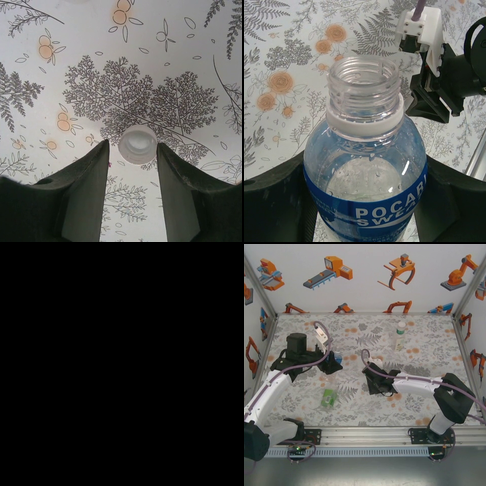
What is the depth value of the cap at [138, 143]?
The picture puts the cap at [138, 143] at a depth of 6.2 inches.
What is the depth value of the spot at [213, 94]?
The picture puts the spot at [213, 94] at a depth of 5.7 inches.
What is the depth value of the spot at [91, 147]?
The picture puts the spot at [91, 147] at a depth of 7.0 inches.
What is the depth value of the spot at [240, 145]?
The picture puts the spot at [240, 145] at a depth of 6.1 inches.
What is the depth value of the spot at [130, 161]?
The picture puts the spot at [130, 161] at a depth of 6.3 inches.
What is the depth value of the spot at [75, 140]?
The picture puts the spot at [75, 140] at a depth of 7.0 inches.
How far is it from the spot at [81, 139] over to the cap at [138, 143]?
The actual distance between the spot at [81, 139] and the cap at [138, 143] is close to 2.0 inches.
